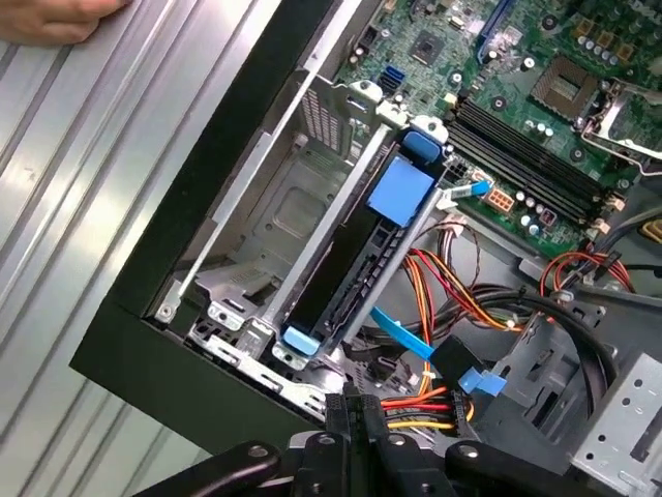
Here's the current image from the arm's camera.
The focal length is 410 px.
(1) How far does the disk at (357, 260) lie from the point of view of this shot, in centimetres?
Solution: approximately 19.5 cm
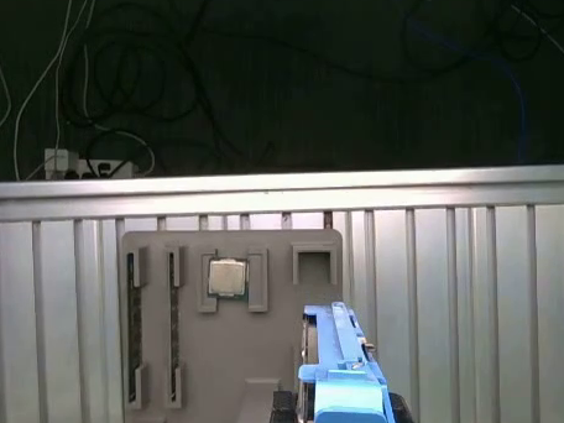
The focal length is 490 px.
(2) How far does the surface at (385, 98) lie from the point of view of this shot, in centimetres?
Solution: approximately 130.3 cm
